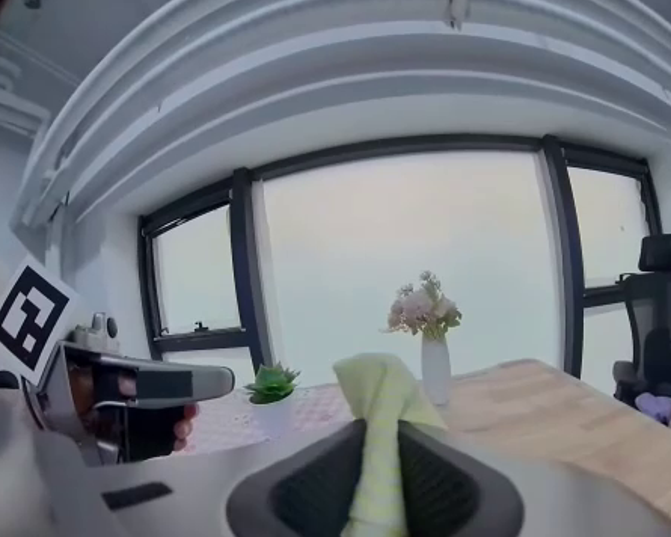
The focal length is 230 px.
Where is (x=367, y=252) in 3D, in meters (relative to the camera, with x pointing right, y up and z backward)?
(0.155, 0.081, -1.135)

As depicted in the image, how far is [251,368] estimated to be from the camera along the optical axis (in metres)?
1.179

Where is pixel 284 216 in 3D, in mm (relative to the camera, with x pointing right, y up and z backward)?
(-280, 284, -1269)

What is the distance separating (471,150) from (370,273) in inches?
33.50

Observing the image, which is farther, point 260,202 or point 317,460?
point 260,202

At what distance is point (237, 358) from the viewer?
1.204 meters

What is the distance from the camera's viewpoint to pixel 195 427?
513mm

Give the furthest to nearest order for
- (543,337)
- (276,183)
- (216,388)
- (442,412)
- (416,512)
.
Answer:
(276,183) → (543,337) → (442,412) → (216,388) → (416,512)

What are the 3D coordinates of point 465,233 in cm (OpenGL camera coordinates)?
(62.6, 19.6, -101.5)

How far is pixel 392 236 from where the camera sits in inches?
43.61

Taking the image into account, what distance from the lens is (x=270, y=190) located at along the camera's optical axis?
4.277 ft

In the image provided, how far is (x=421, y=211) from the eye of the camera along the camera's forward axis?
42.52 inches

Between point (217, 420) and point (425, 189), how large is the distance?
1.268m

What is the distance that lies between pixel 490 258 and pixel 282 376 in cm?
105.6

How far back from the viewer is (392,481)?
73mm

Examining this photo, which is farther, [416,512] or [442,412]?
[442,412]

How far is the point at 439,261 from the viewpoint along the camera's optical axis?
3.402 ft

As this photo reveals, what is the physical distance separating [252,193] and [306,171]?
1.060 feet

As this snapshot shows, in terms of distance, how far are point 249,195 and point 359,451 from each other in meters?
1.367

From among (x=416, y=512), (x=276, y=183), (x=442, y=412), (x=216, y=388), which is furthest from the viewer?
(x=276, y=183)

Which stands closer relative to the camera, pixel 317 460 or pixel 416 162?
pixel 317 460

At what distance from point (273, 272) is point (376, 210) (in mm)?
633

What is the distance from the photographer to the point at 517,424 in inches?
11.44
